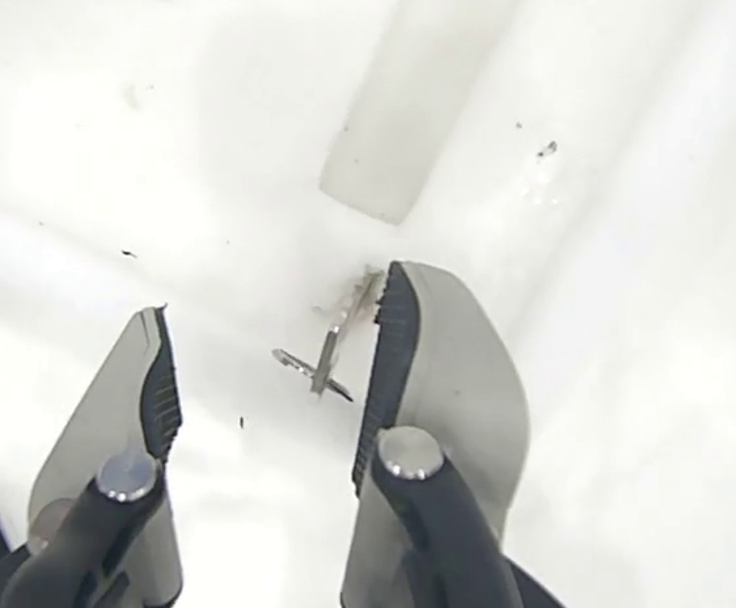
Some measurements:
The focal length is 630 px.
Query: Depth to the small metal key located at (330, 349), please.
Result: about 5.8 inches
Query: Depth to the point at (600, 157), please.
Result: about 5.6 inches
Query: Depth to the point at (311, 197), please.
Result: about 5.9 inches
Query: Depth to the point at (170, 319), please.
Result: about 5.8 inches
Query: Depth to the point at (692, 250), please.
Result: about 7.1 inches
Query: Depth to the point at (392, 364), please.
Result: about 4.0 inches
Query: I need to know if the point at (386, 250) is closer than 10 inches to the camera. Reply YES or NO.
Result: YES
